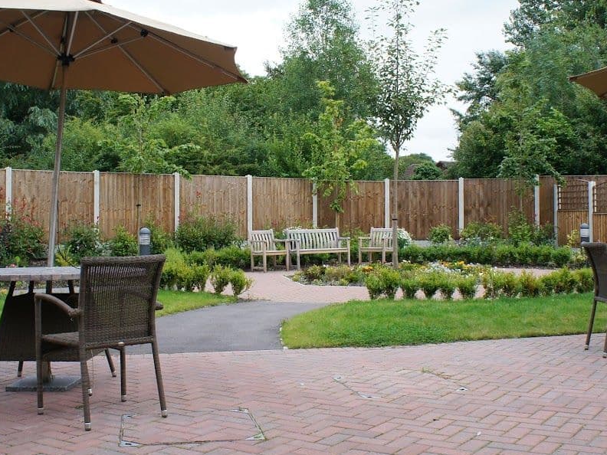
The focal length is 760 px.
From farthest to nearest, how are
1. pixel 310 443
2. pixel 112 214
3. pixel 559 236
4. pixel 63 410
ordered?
pixel 559 236 → pixel 112 214 → pixel 63 410 → pixel 310 443

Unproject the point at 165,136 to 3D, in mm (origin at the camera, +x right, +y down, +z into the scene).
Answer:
(-4262, -2811, 23456)

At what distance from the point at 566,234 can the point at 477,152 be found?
6.06 metres

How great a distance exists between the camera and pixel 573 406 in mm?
4516

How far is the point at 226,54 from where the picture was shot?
5763mm

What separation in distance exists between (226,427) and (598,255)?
374cm

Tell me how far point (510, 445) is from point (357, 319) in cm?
407

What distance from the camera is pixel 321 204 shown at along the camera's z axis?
20.3 m

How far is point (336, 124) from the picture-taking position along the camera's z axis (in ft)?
69.1

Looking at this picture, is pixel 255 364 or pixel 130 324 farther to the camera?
pixel 255 364

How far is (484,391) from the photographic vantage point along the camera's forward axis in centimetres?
493

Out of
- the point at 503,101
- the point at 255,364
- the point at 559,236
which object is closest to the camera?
the point at 255,364

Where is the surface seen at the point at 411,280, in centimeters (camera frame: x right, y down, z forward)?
(136, 67, 957)

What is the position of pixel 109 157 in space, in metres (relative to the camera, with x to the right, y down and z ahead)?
(-5.87, -2.13, 23.10)

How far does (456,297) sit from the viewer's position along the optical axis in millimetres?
10327

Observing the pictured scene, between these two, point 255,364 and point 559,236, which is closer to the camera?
point 255,364

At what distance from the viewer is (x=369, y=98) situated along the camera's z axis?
12.9m

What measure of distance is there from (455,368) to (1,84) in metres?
25.4

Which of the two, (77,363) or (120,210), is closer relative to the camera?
(77,363)

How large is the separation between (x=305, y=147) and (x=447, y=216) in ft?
15.5

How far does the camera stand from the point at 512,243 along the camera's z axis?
18.3 metres

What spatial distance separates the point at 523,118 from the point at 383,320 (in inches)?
587

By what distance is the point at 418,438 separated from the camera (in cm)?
391
